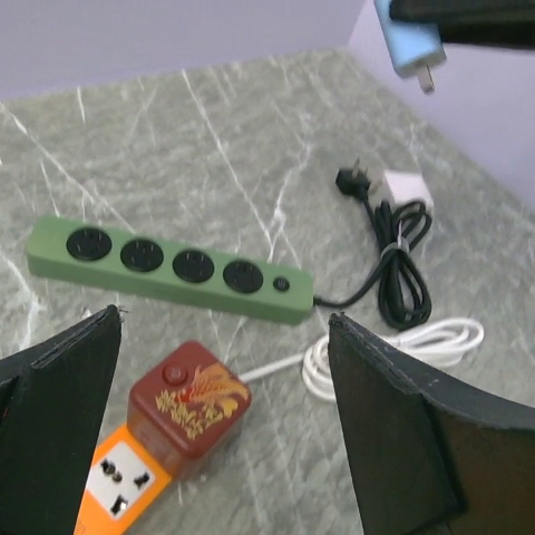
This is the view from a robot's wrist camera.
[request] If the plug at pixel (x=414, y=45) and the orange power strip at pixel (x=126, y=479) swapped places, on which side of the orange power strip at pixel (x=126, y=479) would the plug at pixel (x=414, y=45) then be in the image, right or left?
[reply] Left.
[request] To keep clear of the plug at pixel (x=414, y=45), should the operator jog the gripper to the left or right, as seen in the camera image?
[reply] Left.
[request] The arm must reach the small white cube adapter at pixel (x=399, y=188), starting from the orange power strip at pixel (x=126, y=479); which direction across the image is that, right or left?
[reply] Right.
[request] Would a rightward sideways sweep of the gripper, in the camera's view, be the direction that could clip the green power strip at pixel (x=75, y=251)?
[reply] No.
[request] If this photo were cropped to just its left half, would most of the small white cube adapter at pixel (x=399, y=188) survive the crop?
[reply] No.
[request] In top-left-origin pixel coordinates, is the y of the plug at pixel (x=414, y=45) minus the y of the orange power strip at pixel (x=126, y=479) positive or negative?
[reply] Negative.
